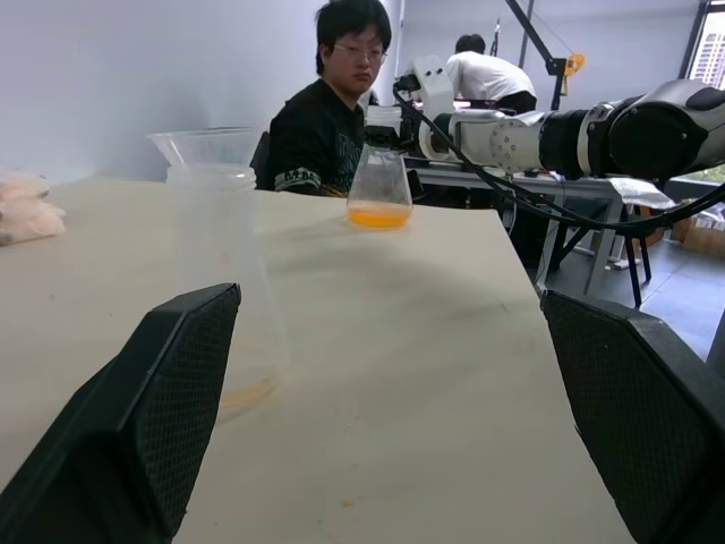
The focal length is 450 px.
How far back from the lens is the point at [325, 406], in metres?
0.255 metres.
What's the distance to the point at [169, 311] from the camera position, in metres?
0.078 metres.
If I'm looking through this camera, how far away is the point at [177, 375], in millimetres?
69 millimetres.
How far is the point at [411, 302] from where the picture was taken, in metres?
0.395 metres.
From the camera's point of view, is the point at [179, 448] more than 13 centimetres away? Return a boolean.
False
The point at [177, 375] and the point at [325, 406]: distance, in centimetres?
19.6 centimetres.
